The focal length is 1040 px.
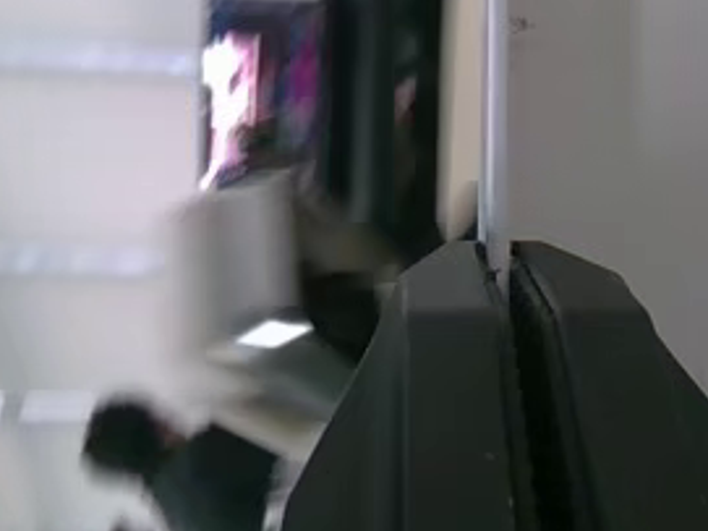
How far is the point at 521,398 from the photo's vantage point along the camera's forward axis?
7.4 cm

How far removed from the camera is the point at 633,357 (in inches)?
2.91

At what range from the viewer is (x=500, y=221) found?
0.10 meters

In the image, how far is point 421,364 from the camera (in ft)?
0.23

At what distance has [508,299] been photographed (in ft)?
0.27

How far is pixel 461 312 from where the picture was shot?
7.6cm

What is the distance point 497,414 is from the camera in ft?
0.23

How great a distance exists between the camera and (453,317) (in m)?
0.07

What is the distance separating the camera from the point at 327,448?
0.229 feet
